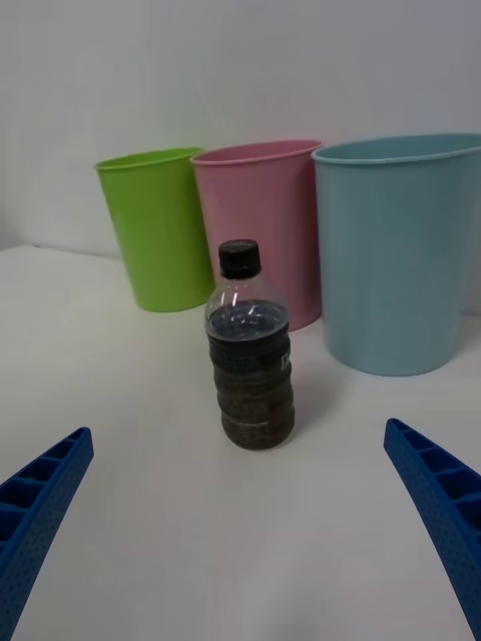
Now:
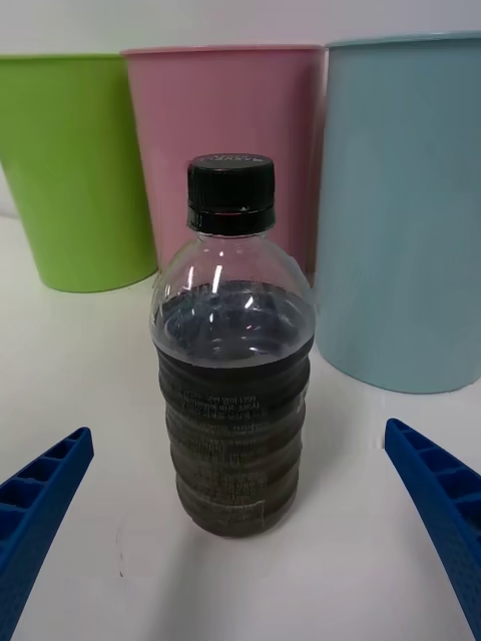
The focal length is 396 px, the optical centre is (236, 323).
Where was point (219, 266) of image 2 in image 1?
[236, 293]
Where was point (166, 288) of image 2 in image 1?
[210, 305]
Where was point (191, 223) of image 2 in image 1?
[222, 274]
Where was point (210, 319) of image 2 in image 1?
[232, 319]
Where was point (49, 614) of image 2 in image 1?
[153, 478]
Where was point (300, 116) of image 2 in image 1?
[304, 192]
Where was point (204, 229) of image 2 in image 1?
[227, 277]
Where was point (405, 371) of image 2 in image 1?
[379, 359]
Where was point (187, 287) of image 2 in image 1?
[221, 304]
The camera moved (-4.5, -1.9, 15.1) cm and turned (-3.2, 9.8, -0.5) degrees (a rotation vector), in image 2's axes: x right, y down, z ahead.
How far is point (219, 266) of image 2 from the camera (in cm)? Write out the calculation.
In image 1: (236, 293)
Lens distortion: small
Without the rotation = (236, 293) rotated by (3.2, -9.8, 0.5) degrees = (168, 270)
Parallax in x = 168 - 219 = -51 px
Pixels from centre = 168 - 236 = -68 px
Depth = (focal length * move right - pixels from centre * move ahead) / parallax = (396 * (-4.5) - (-68) * 15.1) / (-51) = (-1782 - (-1026.8)) / (-51) = -755.2 / (-51) = 14.8 cm
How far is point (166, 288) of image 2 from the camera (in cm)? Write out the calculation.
In image 1: (210, 305)
Lens distortion: small
Without the rotation = (210, 305) rotated by (3.2, -9.8, 0.5) degrees = (141, 281)
Parallax in x = 141 - 166 = -25 px
Pixels from centre = 141 - 236 = -95 px
Depth = (focal length * move right - pixels from centre * move ahead) / parallax = (396 * (-4.5) - (-95) * 15.1) / (-25) = (-1782 - (-1434.5)) / (-25) = -347.5 / (-25) = 13.9 cm
